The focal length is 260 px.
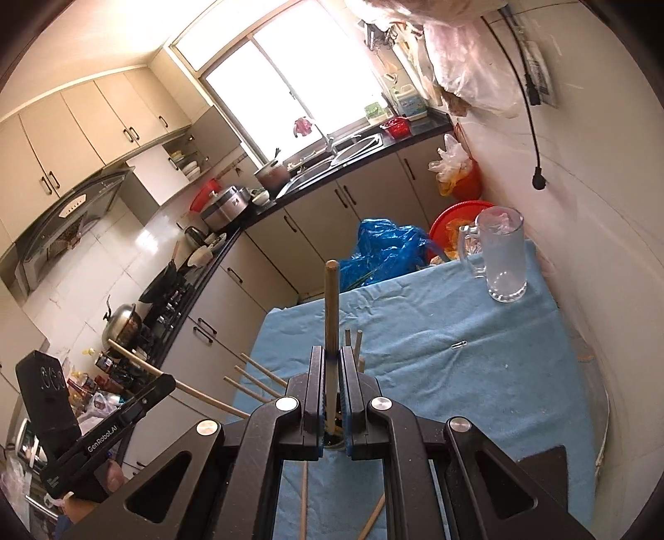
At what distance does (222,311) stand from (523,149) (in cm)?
147.0

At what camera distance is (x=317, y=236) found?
5.263 ft

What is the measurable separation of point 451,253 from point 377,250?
0.876 feet

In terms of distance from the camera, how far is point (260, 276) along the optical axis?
1690 mm

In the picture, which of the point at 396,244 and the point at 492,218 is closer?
the point at 492,218

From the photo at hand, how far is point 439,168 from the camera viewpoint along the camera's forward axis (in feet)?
3.203

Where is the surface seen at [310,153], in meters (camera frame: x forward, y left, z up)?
(1.806, 0.133, 1.046)

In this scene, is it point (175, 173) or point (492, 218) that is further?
point (175, 173)

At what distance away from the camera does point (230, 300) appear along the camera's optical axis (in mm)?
1399

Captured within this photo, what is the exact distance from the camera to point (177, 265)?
1634 mm

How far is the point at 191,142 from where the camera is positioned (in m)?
1.673

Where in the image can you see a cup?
(332, 442)

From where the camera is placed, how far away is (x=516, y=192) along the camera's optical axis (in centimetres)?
59.7

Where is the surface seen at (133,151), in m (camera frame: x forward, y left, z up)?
(1.087, 1.228, 0.857)

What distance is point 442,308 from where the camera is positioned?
450 mm

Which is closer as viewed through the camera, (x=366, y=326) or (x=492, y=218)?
(x=492, y=218)

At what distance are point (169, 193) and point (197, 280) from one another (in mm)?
695

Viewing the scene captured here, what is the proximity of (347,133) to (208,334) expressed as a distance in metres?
1.621
